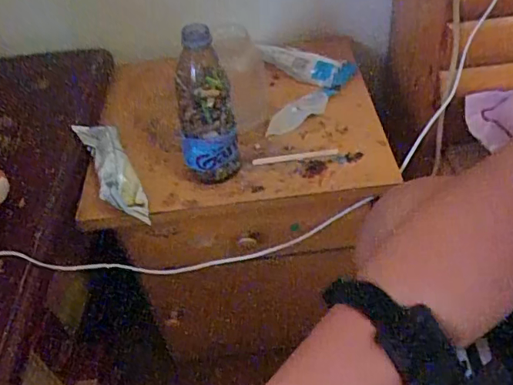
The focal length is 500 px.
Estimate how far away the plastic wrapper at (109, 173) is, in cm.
60.9
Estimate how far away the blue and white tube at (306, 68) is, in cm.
74.3
